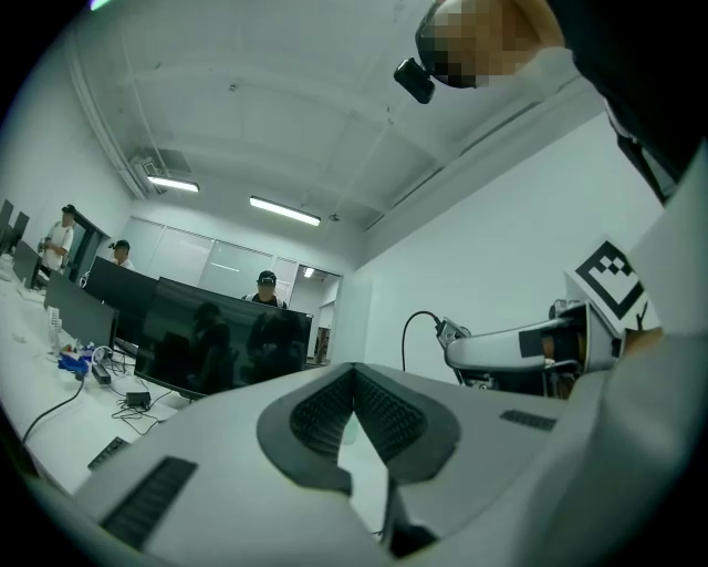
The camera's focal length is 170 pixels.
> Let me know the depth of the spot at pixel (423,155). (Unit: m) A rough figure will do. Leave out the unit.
1.88
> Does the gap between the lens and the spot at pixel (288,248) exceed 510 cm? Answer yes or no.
No.
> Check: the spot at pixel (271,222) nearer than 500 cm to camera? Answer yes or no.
Yes.
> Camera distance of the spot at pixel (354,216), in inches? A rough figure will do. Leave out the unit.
135
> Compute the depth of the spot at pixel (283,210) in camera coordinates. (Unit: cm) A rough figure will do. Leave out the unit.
231
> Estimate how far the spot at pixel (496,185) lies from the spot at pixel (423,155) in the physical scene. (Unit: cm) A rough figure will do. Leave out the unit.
123
